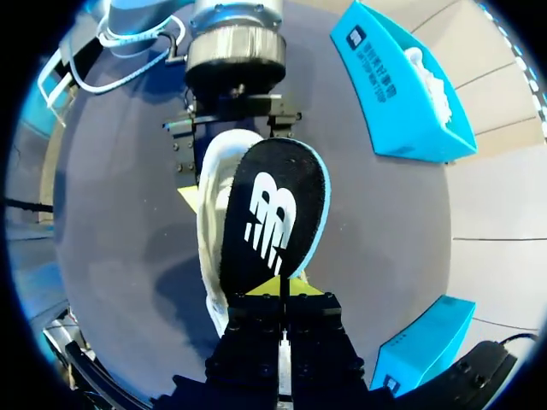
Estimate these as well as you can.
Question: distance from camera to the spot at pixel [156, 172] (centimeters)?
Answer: 18.7 centimetres

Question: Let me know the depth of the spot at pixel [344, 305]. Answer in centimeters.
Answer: 25.2 centimetres

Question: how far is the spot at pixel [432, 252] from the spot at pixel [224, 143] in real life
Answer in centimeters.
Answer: 48.5 centimetres

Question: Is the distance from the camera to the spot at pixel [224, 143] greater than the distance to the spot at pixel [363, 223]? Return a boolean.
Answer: False

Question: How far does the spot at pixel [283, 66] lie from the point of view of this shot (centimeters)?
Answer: 8.2 centimetres

